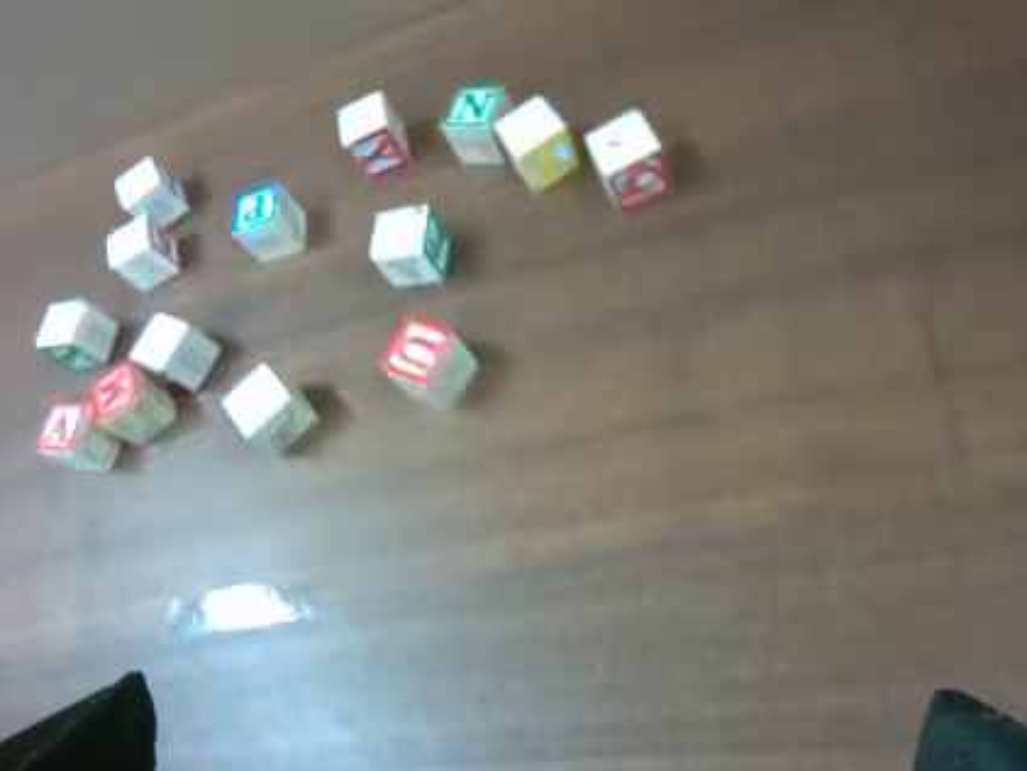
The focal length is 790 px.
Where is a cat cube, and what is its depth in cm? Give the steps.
Position in the image: (74, 340)
Edge pixels: (64, 361), (92, 305)
Size in the image = sqrt((92 - 64)^2 + (361 - 305)^2) = 63 px
True size: about 3.9 cm
Distance from the camera = focal length * true size / size in the image = 790 * 3.9 / 63 = 48.9 cm
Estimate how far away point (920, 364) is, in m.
0.324
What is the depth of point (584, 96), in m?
0.448
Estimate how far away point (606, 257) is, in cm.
39.9
